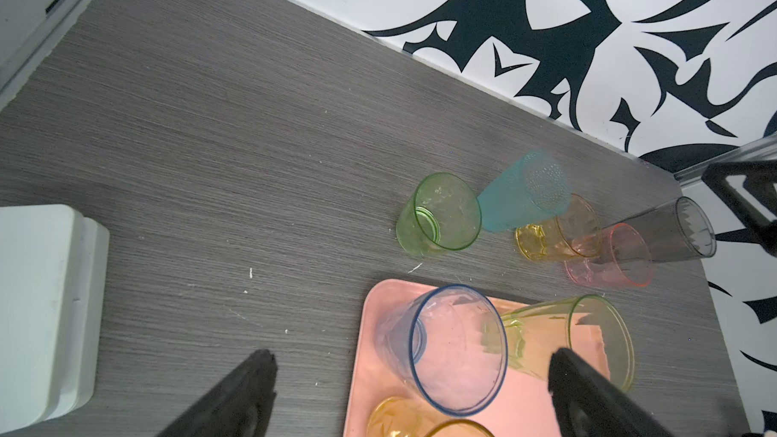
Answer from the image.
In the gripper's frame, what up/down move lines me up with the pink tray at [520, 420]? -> down: 29.9 cm
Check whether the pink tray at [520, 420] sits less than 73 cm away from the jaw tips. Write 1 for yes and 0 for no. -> 1
